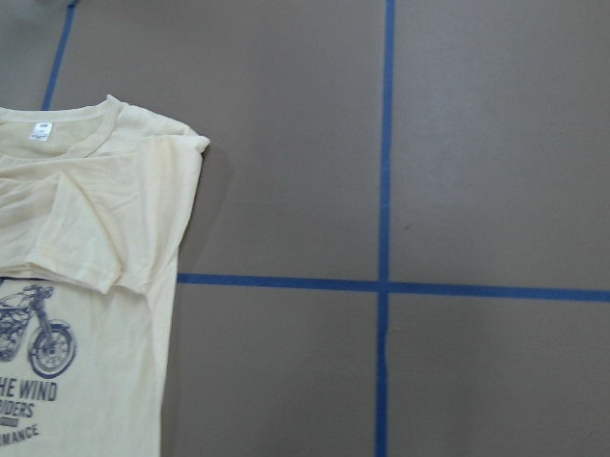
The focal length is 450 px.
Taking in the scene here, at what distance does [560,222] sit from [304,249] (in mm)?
231

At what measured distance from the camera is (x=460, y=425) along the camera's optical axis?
1.184ft

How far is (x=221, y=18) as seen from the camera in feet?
1.724

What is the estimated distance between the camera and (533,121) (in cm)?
42.7

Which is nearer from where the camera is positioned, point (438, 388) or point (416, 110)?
point (438, 388)

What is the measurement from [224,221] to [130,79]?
21.9 centimetres

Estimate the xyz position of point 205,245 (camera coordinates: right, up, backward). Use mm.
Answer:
(-100, -17, -445)

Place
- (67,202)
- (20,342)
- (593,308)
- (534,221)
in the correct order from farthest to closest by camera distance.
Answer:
(67,202) > (20,342) > (534,221) > (593,308)

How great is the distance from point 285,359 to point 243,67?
318mm

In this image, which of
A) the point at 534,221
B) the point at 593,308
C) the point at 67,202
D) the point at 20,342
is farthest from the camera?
the point at 67,202

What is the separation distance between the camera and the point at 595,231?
0.388m

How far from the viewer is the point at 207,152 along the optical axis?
0.476 meters

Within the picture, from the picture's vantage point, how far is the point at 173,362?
41.4cm

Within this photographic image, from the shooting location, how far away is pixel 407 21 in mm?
483

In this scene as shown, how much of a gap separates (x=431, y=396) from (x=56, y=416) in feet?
1.119

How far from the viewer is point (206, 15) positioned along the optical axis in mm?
530

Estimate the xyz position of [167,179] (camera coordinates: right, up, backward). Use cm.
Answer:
(-13.8, 4.9, -44.7)

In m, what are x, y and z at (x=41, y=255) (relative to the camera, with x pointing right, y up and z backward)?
(-0.270, -0.028, -0.456)

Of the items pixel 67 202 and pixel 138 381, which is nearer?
pixel 138 381

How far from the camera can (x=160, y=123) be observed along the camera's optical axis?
1.603ft

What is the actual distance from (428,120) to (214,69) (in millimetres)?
244

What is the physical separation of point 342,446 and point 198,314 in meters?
0.174

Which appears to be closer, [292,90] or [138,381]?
[138,381]
